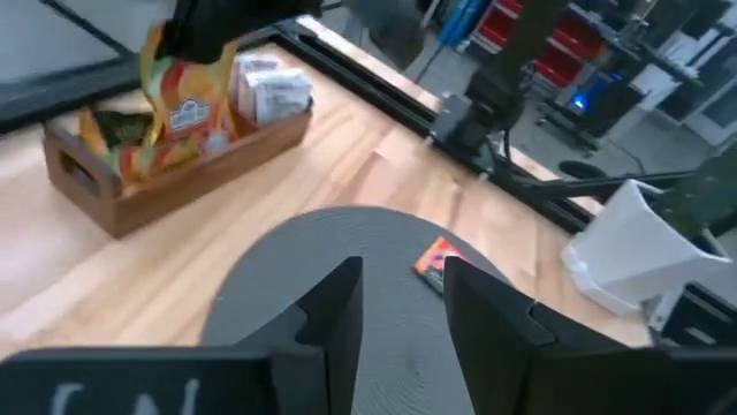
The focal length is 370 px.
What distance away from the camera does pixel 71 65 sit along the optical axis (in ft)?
5.13

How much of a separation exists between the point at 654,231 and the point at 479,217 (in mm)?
209

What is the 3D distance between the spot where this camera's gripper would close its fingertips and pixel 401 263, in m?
0.30

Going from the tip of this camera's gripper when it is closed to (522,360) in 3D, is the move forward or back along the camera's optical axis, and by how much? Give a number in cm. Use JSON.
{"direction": "back", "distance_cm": 4.8}

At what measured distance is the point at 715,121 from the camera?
408.1 centimetres

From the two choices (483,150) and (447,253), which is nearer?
(447,253)

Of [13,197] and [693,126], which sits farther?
[693,126]

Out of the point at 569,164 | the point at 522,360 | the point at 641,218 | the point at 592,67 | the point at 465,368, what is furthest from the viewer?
the point at 592,67

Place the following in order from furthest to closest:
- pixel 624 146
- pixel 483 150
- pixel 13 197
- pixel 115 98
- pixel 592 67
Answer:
pixel 624 146, pixel 592 67, pixel 483 150, pixel 115 98, pixel 13 197

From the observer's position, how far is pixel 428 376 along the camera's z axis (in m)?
0.33

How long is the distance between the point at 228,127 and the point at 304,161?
0.10 m

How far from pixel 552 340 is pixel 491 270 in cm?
42.4

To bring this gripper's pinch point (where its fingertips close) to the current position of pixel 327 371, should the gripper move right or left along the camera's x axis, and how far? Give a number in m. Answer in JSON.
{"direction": "left", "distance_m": 0.017}

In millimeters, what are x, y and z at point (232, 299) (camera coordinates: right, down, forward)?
(-112, 71, 299)

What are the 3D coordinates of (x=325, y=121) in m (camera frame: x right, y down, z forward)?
(-0.066, -0.128, 0.533)

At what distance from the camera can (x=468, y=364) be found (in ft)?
0.28

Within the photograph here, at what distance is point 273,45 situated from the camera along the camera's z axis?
61.7 cm

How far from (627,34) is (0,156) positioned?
13.948 feet

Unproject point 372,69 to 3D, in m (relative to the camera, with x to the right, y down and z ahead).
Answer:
(0.002, -0.267, 0.705)

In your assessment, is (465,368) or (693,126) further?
(693,126)

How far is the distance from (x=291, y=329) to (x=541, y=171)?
773 millimetres

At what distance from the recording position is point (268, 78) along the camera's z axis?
394mm

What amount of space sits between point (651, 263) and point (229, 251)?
0.49 metres

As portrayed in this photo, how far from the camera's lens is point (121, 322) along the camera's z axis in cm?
25.6

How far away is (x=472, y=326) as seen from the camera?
82mm

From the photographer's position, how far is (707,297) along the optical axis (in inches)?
25.17

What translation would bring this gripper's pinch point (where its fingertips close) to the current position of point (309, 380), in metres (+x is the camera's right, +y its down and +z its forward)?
(-0.018, 0.004, -0.060)
